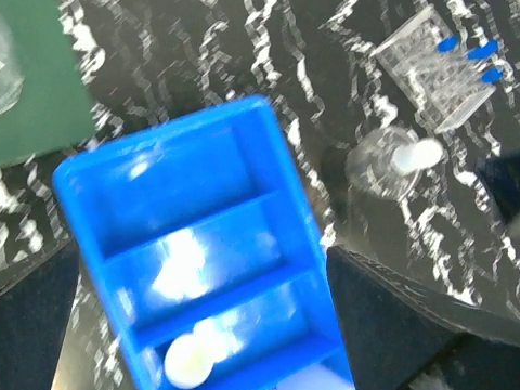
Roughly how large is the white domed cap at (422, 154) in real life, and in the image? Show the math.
Actual size ≈ 5.0 cm
Edges: (393, 164), (442, 148)
Size in the image = sqrt((442 - 393)^2 + (164 - 148)^2) = 52 px
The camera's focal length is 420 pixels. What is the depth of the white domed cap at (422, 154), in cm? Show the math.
Depth = focal length * actual size / size in the image = 420 * 5.0 / 52 = 40.4 cm
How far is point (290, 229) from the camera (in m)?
0.42
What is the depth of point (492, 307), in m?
0.53
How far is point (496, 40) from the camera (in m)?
0.56
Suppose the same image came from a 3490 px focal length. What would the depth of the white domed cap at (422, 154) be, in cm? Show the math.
Depth = focal length * actual size / size in the image = 3490 * 5.0 / 52 = 335.6 cm
